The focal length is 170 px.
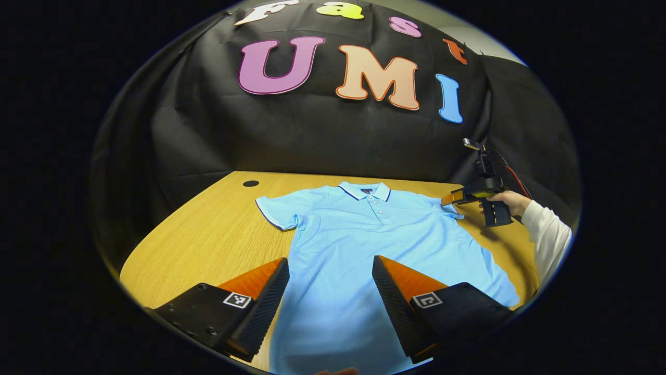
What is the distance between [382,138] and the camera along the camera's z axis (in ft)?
1.89

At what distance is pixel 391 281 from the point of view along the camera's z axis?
9.8 centimetres

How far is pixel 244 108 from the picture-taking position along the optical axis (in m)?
0.47

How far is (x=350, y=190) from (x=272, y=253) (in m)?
0.32

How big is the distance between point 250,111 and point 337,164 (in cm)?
40.2

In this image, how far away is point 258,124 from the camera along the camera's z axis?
0.51 meters

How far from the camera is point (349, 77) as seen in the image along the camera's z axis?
45.1cm

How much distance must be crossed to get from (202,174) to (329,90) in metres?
0.61

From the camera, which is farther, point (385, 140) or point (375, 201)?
point (385, 140)

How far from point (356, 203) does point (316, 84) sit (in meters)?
0.47

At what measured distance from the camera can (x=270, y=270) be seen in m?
0.12

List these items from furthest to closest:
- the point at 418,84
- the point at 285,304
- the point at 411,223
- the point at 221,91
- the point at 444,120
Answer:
the point at 444,120
the point at 418,84
the point at 221,91
the point at 411,223
the point at 285,304

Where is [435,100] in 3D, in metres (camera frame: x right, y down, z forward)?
(0.426, -0.431, 0.502)

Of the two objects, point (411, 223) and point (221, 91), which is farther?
point (221, 91)

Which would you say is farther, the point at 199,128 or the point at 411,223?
the point at 199,128

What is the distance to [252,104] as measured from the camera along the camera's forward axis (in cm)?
46.6

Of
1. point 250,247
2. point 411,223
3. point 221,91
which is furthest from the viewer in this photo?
point 221,91

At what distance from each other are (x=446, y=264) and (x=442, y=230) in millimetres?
125

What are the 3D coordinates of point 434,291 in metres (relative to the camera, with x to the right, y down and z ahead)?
(0.059, 0.066, 0.066)

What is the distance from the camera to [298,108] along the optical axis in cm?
50.0

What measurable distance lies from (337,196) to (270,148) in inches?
12.79

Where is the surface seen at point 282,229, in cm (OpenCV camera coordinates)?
(-9.4, 8.1, 29.0)

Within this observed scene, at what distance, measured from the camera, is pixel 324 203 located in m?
0.42
